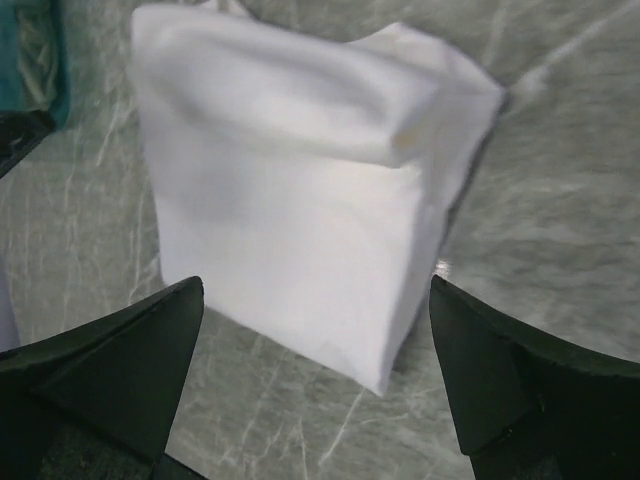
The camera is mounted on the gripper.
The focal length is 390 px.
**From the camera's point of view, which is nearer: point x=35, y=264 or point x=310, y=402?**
point x=310, y=402

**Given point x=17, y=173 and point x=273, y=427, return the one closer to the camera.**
point x=273, y=427

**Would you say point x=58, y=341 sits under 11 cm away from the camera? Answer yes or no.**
yes

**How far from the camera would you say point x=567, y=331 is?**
roughly 23.2 cm

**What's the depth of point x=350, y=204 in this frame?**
roughly 26.8 cm

